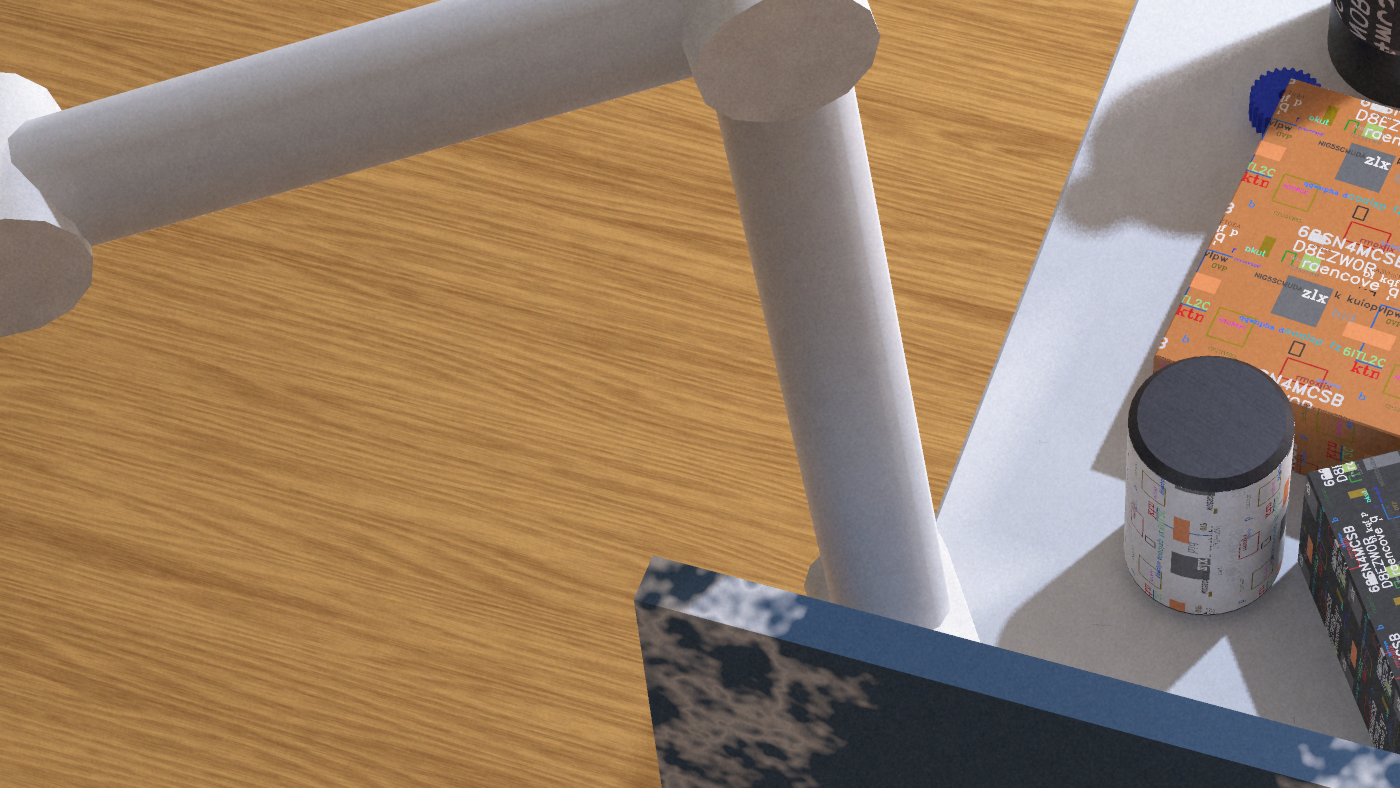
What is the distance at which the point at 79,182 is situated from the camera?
4.354 ft

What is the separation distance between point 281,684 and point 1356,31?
0.953 m

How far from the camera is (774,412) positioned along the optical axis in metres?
2.745

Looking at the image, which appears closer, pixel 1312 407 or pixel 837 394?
pixel 837 394

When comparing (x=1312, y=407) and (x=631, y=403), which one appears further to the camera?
(x=631, y=403)

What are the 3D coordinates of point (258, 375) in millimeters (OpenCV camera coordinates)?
(-306, -13, 2793)

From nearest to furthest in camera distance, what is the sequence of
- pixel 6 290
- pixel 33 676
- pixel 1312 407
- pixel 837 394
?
pixel 6 290, pixel 837 394, pixel 1312 407, pixel 33 676

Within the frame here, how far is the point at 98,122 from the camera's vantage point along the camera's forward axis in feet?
4.363

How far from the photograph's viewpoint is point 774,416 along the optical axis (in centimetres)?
274.3

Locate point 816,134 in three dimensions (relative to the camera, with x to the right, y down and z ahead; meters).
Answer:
(0.039, -0.086, 1.332)

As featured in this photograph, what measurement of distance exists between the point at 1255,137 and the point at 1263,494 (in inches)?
11.58

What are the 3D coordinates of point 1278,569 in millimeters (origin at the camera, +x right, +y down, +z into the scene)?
(268, 81, 1865)

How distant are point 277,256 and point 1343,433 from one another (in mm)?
1162

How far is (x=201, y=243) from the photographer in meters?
2.865

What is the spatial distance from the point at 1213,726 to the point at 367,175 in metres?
1.564

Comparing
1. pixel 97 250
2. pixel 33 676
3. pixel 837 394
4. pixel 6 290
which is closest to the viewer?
pixel 6 290

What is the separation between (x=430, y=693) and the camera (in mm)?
2632

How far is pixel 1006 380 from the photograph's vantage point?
1.948m

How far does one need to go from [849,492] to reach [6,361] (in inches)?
55.74

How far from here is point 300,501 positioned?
2.728 m

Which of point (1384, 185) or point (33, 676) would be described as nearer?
point (1384, 185)

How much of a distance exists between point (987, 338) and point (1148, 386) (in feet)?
3.163

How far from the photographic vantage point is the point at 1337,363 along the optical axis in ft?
6.141
